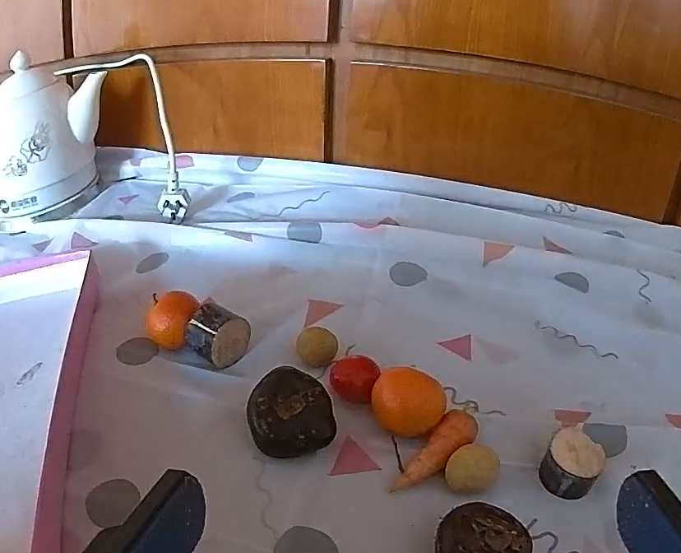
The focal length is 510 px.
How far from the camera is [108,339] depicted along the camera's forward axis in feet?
1.099

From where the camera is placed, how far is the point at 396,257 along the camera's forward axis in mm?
423

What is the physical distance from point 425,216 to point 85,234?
0.334 metres

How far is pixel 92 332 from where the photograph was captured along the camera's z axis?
340 millimetres

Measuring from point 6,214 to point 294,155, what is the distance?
0.351 metres

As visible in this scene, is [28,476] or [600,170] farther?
[600,170]

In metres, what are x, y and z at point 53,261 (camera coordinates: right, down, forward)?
(-0.244, -0.018, 0.379)

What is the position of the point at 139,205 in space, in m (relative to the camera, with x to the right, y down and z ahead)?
(-0.225, -0.082, 0.531)

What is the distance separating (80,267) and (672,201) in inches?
23.39

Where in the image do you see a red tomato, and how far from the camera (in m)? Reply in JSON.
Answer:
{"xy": [354, 380], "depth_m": 0.287}

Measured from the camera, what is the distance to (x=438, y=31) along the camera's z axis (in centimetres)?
45.7

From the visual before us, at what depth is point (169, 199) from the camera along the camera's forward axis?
490 millimetres

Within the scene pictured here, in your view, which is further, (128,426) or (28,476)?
(128,426)

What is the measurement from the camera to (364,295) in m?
0.389

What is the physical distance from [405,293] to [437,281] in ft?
0.100

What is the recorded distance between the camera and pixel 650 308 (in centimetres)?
36.7

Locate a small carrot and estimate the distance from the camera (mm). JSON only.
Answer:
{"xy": [440, 448], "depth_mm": 250}

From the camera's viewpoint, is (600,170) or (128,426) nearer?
(128,426)

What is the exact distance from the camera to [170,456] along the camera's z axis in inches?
9.96
